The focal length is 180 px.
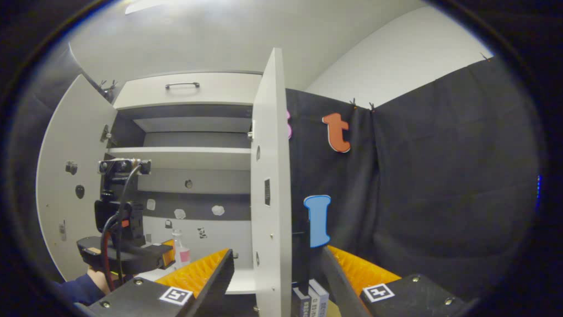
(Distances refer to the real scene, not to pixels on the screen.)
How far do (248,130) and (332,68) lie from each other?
1.506 metres

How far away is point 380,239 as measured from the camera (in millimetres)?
868

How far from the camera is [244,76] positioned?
0.518 meters

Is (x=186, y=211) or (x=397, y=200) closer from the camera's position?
(x=186, y=211)

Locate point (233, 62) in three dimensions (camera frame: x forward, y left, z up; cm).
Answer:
(147.3, 45.3, 109.2)

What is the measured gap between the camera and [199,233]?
0.557 meters

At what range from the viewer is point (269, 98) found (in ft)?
0.870

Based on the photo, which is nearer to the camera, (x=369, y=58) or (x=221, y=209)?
(x=221, y=209)

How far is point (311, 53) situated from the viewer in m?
1.451

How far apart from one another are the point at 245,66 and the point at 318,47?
753mm

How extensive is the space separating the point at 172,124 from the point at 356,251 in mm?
1208

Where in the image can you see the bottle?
(178, 253)

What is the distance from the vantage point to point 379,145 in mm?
1031

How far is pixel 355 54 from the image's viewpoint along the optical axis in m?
1.286

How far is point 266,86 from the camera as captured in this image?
297mm

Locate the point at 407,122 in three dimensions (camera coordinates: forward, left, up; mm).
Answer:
(845, -753, 267)

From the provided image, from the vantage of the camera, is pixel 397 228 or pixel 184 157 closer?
pixel 184 157

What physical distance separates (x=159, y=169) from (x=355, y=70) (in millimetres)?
1653
